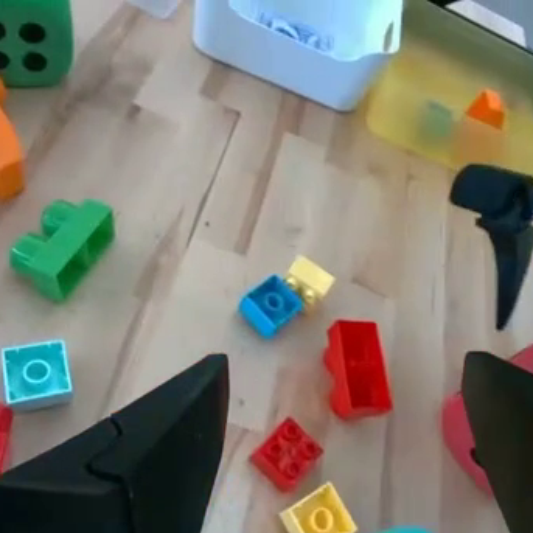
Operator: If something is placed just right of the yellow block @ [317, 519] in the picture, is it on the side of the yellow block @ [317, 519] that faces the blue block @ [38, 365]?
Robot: No
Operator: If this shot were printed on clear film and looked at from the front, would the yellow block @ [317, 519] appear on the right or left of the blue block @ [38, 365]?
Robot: Right
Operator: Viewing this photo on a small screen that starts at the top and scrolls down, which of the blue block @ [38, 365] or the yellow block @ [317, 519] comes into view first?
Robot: The blue block
